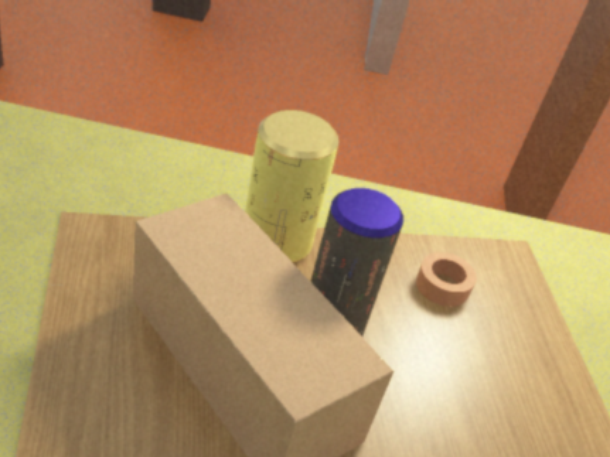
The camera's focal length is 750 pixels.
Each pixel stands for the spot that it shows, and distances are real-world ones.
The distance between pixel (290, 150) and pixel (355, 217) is 10 cm.
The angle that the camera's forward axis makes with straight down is 50 degrees.
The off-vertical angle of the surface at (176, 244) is 90 degrees.
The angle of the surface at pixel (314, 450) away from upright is 0 degrees.
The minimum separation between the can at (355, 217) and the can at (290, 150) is 5 cm.
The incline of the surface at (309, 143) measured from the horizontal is 0 degrees.
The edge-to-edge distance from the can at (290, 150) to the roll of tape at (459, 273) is 10 cm.
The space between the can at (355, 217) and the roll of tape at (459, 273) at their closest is 8 cm.
